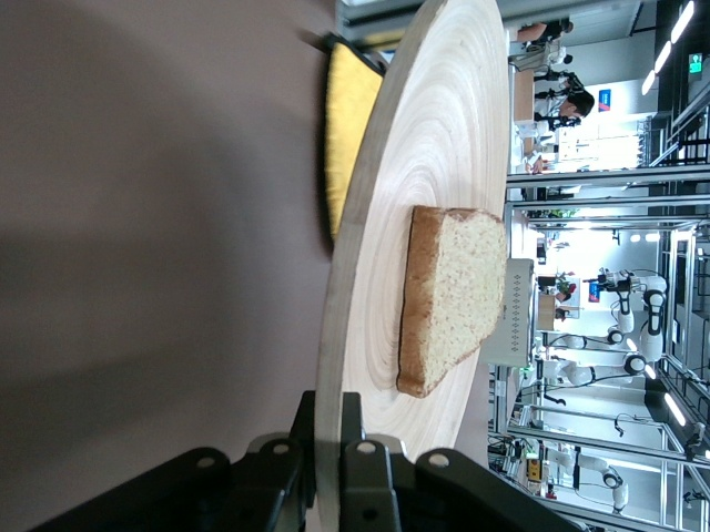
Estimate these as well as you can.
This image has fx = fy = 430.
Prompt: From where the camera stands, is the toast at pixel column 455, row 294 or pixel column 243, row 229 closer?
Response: The toast at pixel column 455, row 294

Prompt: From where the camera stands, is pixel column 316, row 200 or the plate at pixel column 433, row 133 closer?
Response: The plate at pixel column 433, row 133

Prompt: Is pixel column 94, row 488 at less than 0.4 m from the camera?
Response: Yep

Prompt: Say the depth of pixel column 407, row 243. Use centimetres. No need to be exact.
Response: Around 23 cm

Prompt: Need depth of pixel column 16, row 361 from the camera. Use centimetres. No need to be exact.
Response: Around 20 cm

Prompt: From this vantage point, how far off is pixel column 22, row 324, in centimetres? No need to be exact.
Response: Around 20 cm

